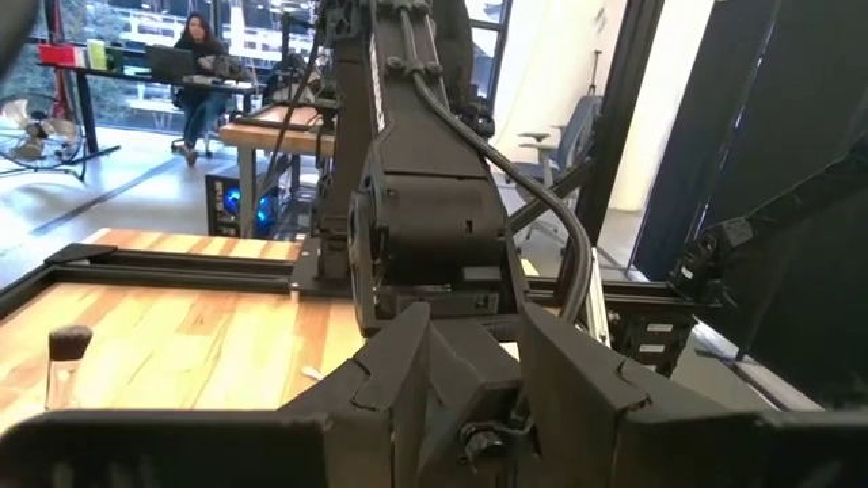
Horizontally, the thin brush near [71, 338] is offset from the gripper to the left.
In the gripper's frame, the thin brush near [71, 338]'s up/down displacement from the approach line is 10cm down.
